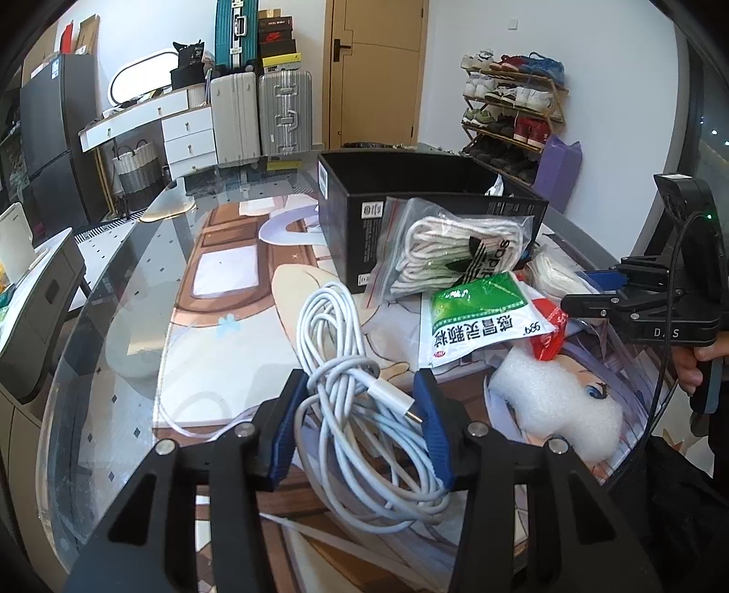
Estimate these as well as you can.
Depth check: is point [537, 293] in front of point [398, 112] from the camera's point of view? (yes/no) Yes
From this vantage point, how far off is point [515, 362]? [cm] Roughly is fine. 13 centimetres
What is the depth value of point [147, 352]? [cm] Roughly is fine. 15 centimetres
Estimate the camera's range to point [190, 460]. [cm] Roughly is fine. 6 centimetres
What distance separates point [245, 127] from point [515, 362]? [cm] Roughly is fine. 190 centimetres
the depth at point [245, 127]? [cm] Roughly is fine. 141 centimetres
